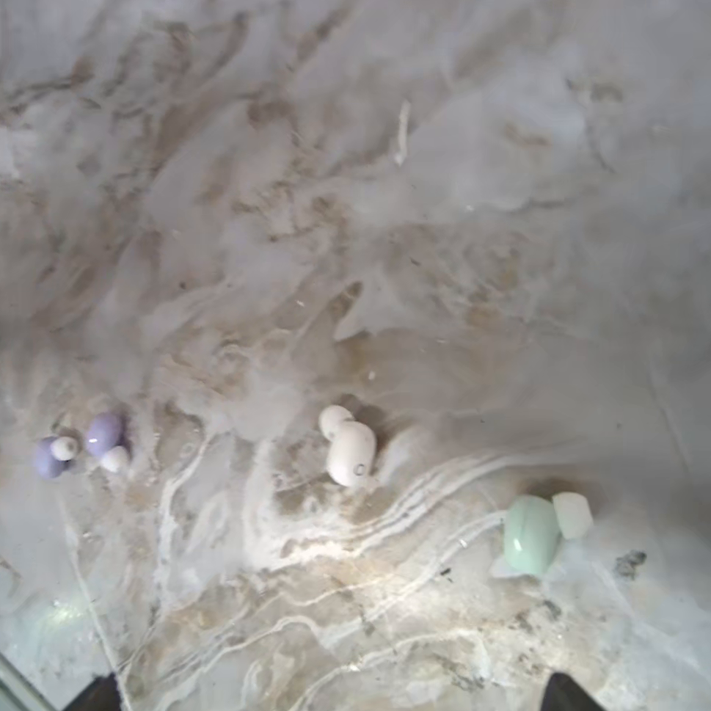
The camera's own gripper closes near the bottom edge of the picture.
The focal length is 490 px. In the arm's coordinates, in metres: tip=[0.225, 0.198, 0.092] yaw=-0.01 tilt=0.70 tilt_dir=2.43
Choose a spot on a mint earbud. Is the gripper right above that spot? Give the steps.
Mint earbud: at (529, 536)
Spot straight below the gripper: (460, 573)
Error right in the picture ≈ 0.024 m
Error up in the picture ≈ 0.018 m
Picture right, in the arm's axes = (cos(yaw), sin(yaw)) = (cos(-0.01), sin(-0.01)) = (1.000, -0.010)
Picture up, in the arm's axes = (-sin(yaw), cos(yaw)) = (0.010, 1.000)
Move = error right × picture right + error up × picture up = 0.024 × (1.000, -0.010) + 0.018 × (0.010, 1.000) = (0.024, 0.018) m
Target = tip + move = (0.225, 0.198) + (0.024, 0.018) = (0.249, 0.216) m
Length of the move = √(0.024² + 0.018²) = 0.030 m
Lined up (within 0.02 m)? 0.030 ≥ 0.02, so no
